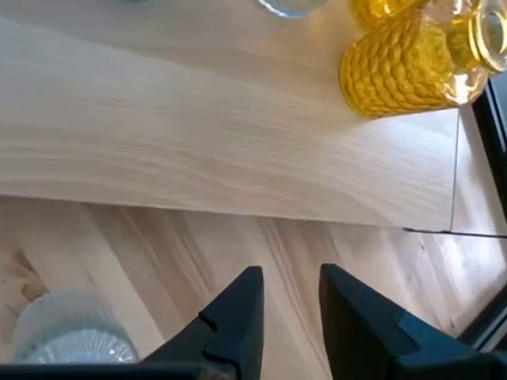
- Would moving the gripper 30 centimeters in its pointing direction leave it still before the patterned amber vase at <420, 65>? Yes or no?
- No
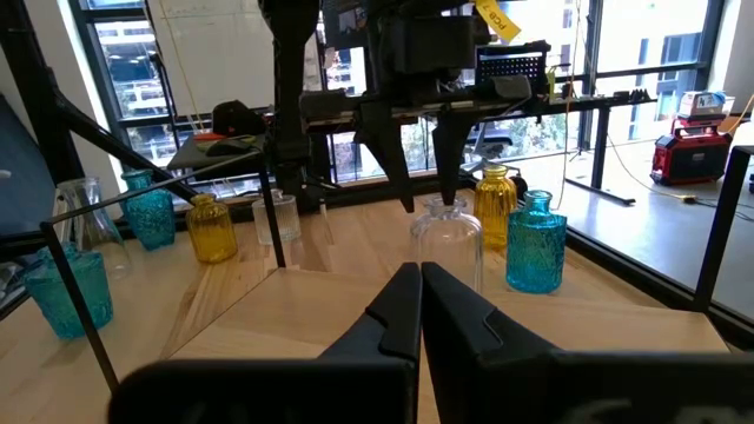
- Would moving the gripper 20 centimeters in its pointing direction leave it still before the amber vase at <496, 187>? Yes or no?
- Yes
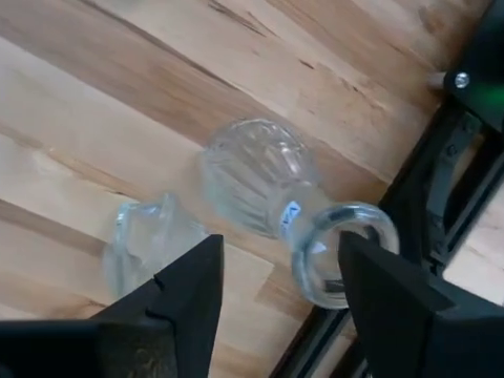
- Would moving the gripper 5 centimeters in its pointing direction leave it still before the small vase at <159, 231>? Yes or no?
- Yes
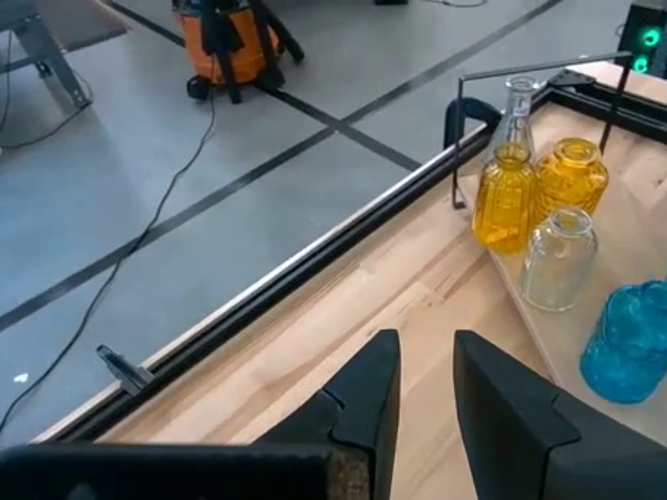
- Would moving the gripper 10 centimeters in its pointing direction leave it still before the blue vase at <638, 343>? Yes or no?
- Yes
